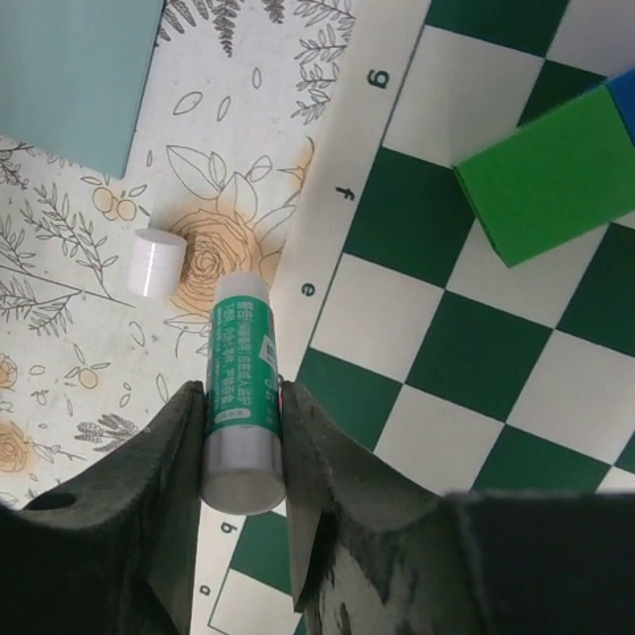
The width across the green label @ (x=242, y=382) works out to 17 mm.
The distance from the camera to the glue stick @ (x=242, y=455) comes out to 124 mm.
